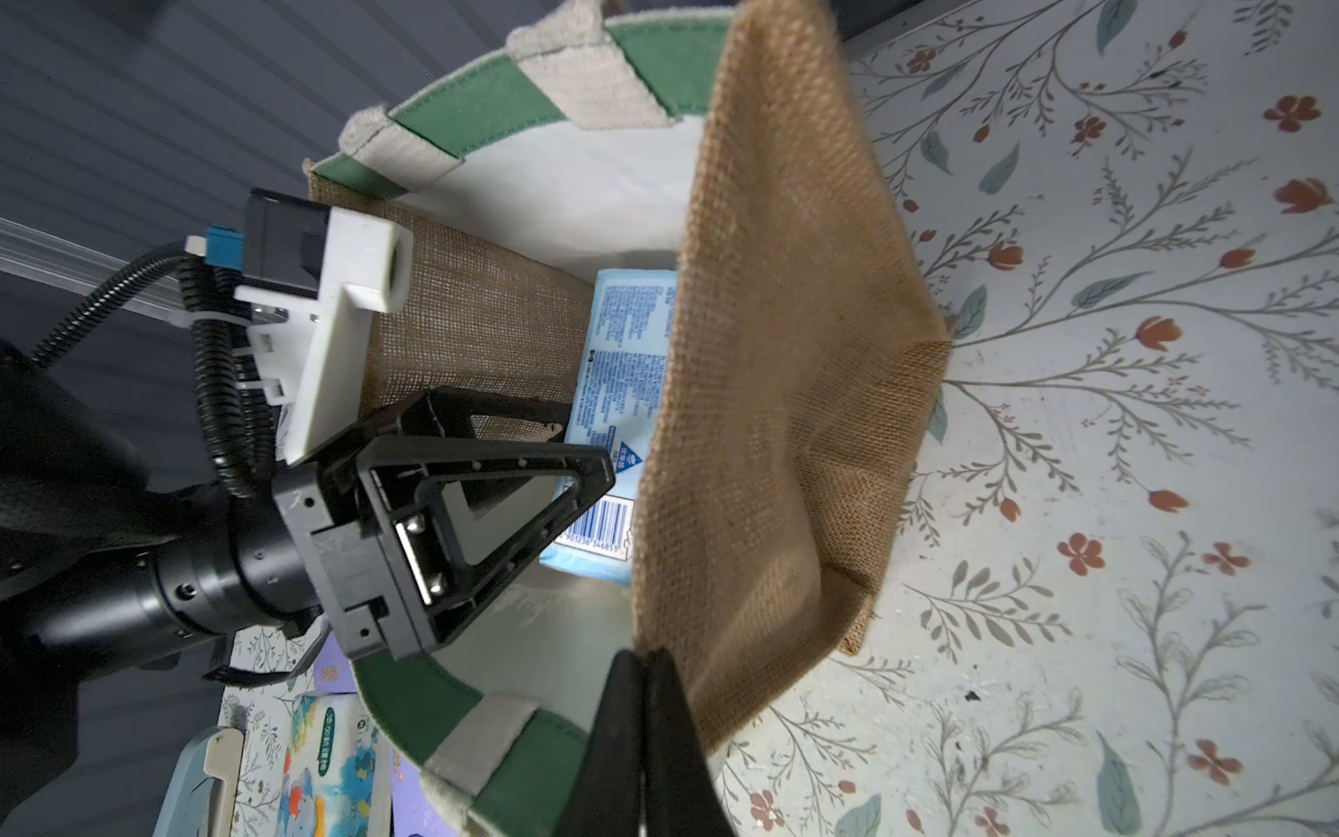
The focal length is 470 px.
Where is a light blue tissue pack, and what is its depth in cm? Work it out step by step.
Pixel: (623, 348)
Edge pixels: (585, 574), (639, 270)
Span in pixels = sqrt((639 - 585)**2 + (574 - 270)**2) = 309 px
Real span ~ 13.3 cm
Distance = focal length * real span / span in pixels = 470 * 13.3 / 309 = 20.2 cm
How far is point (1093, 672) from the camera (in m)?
0.21
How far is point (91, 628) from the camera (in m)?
0.15
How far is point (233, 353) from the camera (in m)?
0.16
